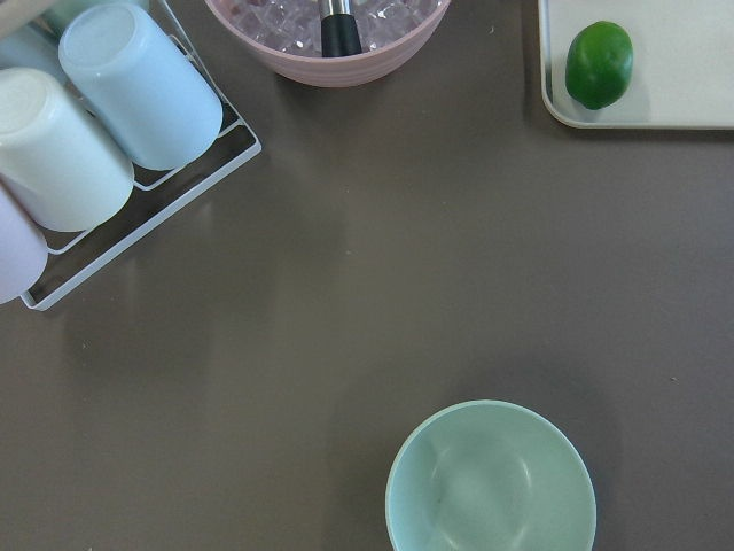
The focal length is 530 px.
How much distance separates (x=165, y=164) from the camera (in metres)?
0.353

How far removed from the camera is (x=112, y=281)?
433 mm

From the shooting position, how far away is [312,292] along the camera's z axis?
427 mm

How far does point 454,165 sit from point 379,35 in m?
0.118

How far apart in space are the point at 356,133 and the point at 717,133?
0.986 ft

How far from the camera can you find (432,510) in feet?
1.285

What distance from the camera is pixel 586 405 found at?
15.95 inches

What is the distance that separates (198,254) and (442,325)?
20.5 cm

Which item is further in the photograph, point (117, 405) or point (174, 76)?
point (117, 405)

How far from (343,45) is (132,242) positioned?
0.755ft

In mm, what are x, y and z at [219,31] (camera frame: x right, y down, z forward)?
(-131, -219, 472)

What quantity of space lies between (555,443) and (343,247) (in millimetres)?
213

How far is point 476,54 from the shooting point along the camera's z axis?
461 mm

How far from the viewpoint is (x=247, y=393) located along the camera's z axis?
16.27 inches

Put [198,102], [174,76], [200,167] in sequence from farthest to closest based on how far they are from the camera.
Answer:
[200,167] → [198,102] → [174,76]

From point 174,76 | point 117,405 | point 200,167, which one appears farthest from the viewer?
point 200,167

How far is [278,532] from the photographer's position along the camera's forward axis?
39.4cm

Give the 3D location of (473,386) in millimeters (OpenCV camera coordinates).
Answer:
(81, 83, 410)

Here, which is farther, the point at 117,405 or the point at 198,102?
the point at 117,405

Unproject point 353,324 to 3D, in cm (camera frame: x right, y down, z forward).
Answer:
(-1.1, 3.6, 42.1)

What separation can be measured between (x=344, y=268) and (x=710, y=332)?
0.289m

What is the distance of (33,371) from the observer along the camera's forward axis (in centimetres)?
42.1
